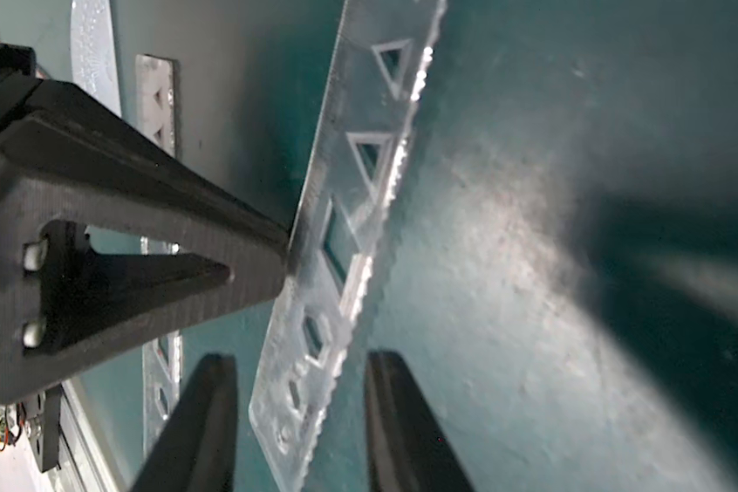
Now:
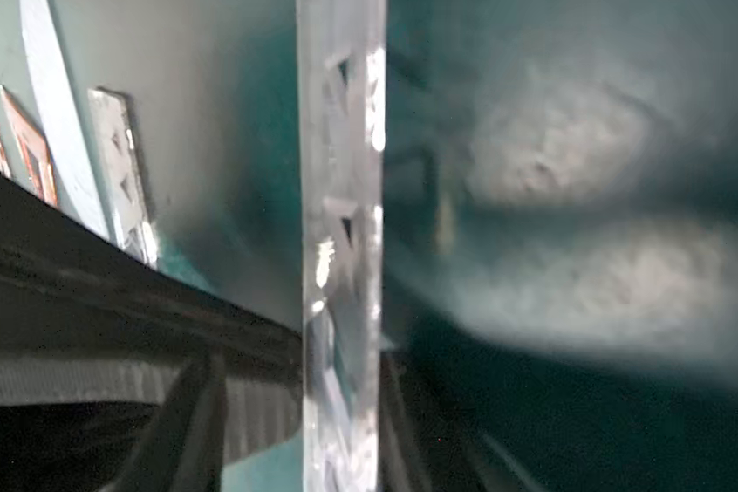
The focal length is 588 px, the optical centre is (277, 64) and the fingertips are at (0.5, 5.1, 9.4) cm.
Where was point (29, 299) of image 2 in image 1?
[115, 164]
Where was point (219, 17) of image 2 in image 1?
[257, 19]
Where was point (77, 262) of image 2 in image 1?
[142, 152]
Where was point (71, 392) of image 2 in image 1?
[140, 227]
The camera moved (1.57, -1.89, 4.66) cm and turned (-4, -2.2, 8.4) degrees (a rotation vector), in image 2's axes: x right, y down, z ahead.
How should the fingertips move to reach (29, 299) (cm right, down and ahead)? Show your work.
Same point in image 1: (115, 164)
Lens distortion: small
With the camera's turn undone = (115, 164) rotated by (4, 2.2, -8.4) degrees = (154, 142)
Shift in y = 142 - 299 = -157 px
Pixels from centre = 142 - 64 = 78 px
Depth = (focal length * move down - pixels from centre * move ahead) / shift = (588 * (-1.89) - 78 * 4.66) / (-157) = (-1111.32 - 363.48) / (-157) = -1474.8 / (-157) = 9.4 cm
Right of the camera ≈ -4.0 cm
Down from the camera ≈ 3.5 cm
Offset = (right, down, depth) - fingertips = (-4.0, 3.5, 9.4) - (0.5, 5.1, 9.4) = (-4.5, -1.6, 0.0) cm
Would closing now pinch that exact spot? maybe
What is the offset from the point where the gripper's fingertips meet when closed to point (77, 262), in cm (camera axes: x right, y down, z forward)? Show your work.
Same point in image 1: (142, 152)
Lens distortion: small
With the camera's turn undone = (142, 152) rotated by (4, 2.2, -8.4) degrees = (178, 127)
Shift in y = 127 - 262 = -135 px
Pixels from centre = 127 - 64 = 63 px
Depth = (focal length * move down - pixels from centre * move ahead) / shift = (588 * (-1.89) - 63 * 4.66) / (-135) = (-1111.32 - 293.58) / (-135) = -1404.9 / (-135) = 10.4 cm
Right of the camera ≈ -3.6 cm
Down from the camera ≈ 3.3 cm
Offset = (right, down, depth) - fingertips = (-3.6, 3.3, 10.4) - (0.5, 5.1, 9.4) = (-4.1, -1.8, 1.0) cm
Would closing now pinch that exact spot? no
